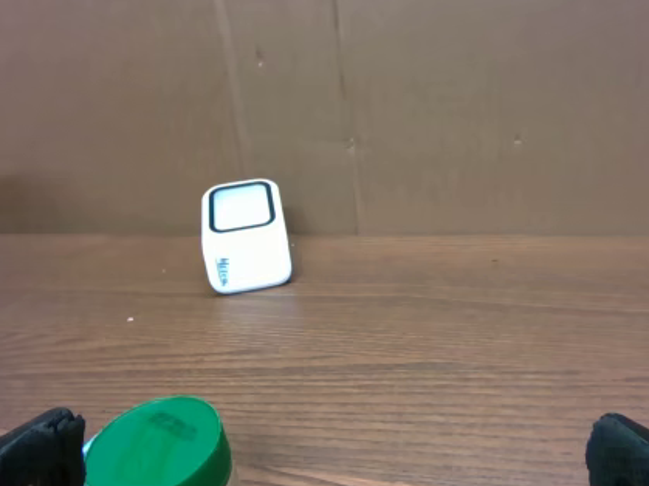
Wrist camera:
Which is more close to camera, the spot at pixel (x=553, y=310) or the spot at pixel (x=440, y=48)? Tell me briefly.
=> The spot at pixel (x=553, y=310) is closer to the camera.
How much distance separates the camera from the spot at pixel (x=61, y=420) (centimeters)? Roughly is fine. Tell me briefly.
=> Depth: 9 centimetres.
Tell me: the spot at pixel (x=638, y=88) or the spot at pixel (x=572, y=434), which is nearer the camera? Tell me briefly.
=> The spot at pixel (x=572, y=434) is closer to the camera.
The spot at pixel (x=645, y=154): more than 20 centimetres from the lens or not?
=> Yes
